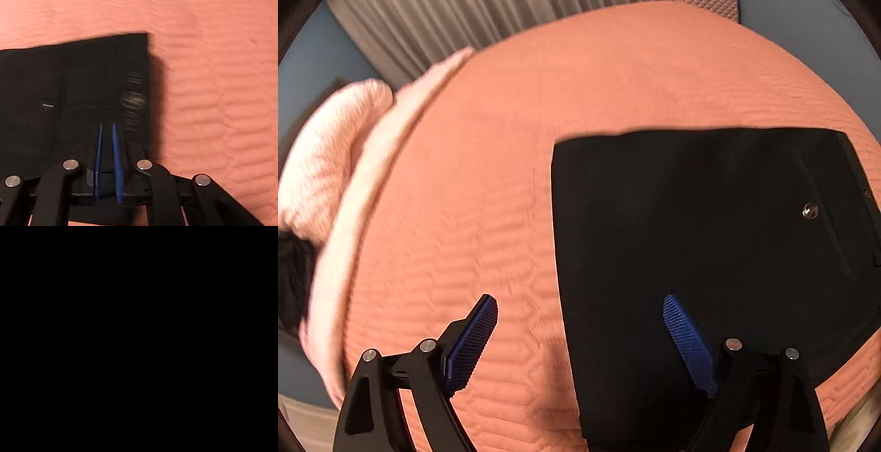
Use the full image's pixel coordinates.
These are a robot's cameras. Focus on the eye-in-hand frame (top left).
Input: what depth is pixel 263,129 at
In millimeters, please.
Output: It's about 178 millimeters away.
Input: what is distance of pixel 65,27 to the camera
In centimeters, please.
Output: 27.1 centimeters.
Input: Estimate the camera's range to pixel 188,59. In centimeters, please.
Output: It's about 21.7 centimeters away.
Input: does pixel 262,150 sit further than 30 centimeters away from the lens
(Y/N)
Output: N.
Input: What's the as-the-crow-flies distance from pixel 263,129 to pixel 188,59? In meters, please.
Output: Somewhere around 0.124 meters.
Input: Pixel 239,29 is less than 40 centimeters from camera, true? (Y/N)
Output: Y.
